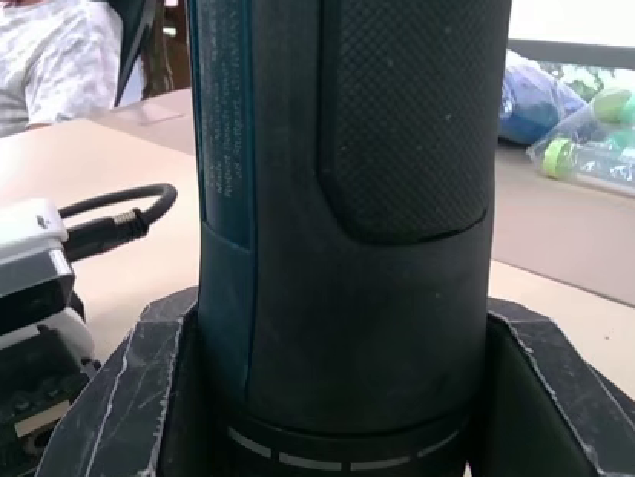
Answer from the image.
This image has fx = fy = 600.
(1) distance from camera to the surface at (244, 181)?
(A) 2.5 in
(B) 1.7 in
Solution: A
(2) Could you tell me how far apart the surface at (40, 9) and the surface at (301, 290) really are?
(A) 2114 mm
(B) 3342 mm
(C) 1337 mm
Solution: C
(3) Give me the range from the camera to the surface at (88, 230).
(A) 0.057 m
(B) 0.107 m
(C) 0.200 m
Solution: C
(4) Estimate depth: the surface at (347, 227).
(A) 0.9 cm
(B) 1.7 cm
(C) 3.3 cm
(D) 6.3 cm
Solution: D
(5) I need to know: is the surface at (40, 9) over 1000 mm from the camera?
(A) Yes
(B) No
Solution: A
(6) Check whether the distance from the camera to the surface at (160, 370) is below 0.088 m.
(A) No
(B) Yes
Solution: B
